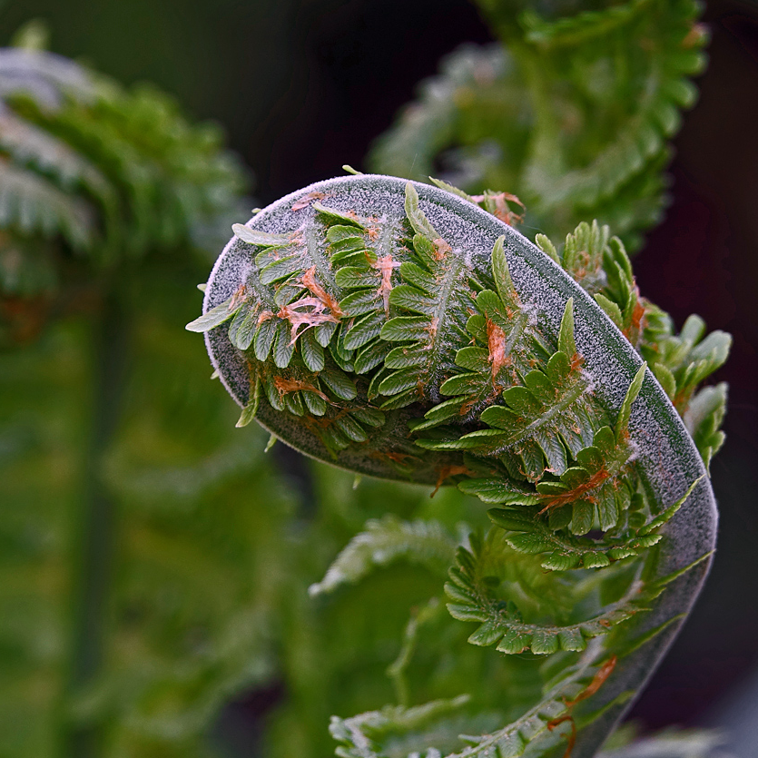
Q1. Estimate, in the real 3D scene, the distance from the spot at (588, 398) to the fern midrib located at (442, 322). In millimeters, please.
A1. I'd say 14 millimeters.

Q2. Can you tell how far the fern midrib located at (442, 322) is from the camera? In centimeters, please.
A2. Looks like 11.8 centimeters.

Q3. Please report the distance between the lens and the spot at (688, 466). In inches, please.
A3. It's about 4.9 inches away.

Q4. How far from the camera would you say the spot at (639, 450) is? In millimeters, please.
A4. 122 millimeters from the camera.

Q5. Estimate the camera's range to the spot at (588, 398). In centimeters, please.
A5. Approximately 12.1 centimeters.

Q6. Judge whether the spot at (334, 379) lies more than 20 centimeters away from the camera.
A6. Nope

